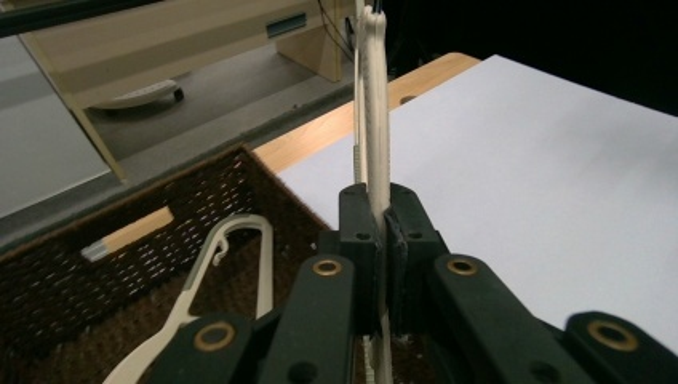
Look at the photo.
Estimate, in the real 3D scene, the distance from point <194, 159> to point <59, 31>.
Roughly 60.3 centimetres in a straight line.

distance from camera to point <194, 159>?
Its depth is about 148.6 centimetres.

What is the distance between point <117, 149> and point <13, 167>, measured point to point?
It comes to 45.7 centimetres.

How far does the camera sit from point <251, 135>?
Estimated at 159.1 centimetres.

